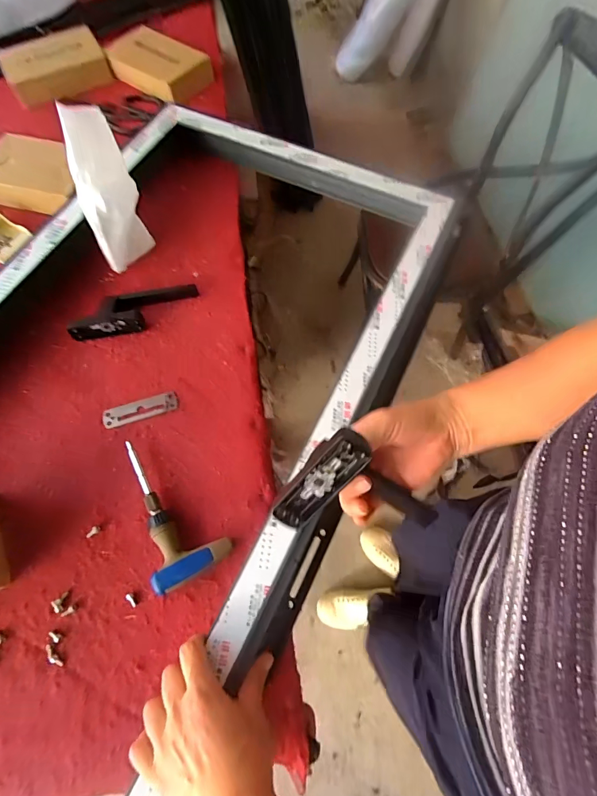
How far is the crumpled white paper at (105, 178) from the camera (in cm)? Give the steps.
Edges: (60, 102), (133, 264)
Real size ≈ 25.8 cm
Size in pixels = sqrt((133 - 60)^2 + (264 - 102)^2) = 178 px
Focal length ≈ 390 px
Distance = focal length * real size / size in pixels = 390 * 25.8 / 178 = 56.5 cm
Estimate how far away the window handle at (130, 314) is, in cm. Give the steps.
Edges: (68, 331), (198, 290)
Real size ≈ 20.1 cm
Size in pixels = sqrt((198 - 68)^2 + (331 - 290)^2) = 136 px
Distance = focal length * real size / size in pixels = 390 * 20.1 / 136 = 57.6 cm
